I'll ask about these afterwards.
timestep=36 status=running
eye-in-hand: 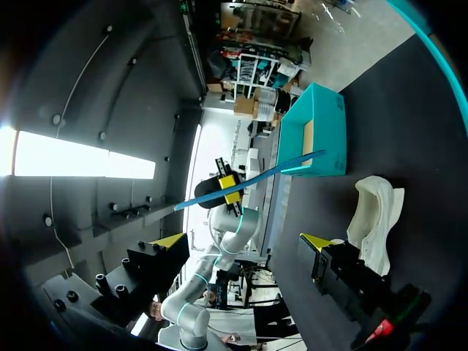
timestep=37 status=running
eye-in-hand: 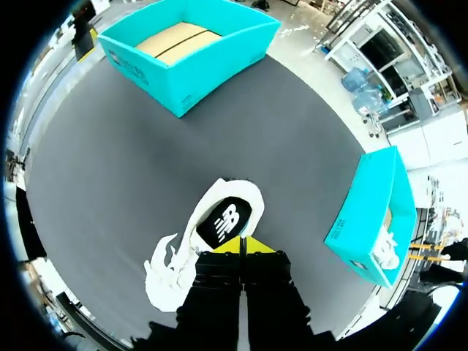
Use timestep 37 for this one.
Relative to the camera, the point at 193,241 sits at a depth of 0.16m.
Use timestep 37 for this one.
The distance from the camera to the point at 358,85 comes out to 1.40m.
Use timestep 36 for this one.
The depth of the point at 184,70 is 3.02m.
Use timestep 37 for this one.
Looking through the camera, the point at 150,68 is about 0.15m away.
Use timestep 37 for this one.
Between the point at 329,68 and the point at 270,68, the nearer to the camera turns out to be the point at 270,68.
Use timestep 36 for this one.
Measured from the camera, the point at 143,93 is 2.46m away.
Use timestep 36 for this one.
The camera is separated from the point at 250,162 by 2.25m.
